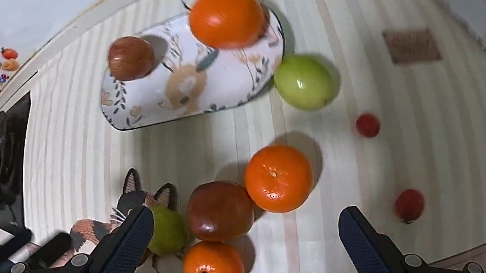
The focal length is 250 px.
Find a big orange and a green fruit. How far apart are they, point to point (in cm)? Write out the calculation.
Big orange: at (225, 19), depth ≈ 23.4 cm
Green fruit: at (303, 82), depth ≈ 22.0 cm
Difference across the image ≈ 10.3 cm
Depth difference = 23.4 - 22.0 = 1.4 cm
Straight-line distance = sqrt(difference across the image^2 + depth difference^2) = sqrt(10.3^2 + 1.4^2) = 10.4 cm
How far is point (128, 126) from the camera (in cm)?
30.2
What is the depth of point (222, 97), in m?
0.281
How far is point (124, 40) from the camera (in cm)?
28.1
